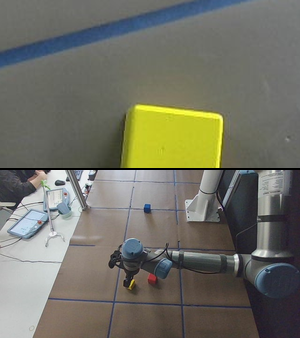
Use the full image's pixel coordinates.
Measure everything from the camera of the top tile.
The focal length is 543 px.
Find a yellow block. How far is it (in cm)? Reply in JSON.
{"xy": [174, 155], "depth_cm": 28.6}
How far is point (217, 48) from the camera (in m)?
0.347
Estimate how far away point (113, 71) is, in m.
0.339
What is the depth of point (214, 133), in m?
0.290
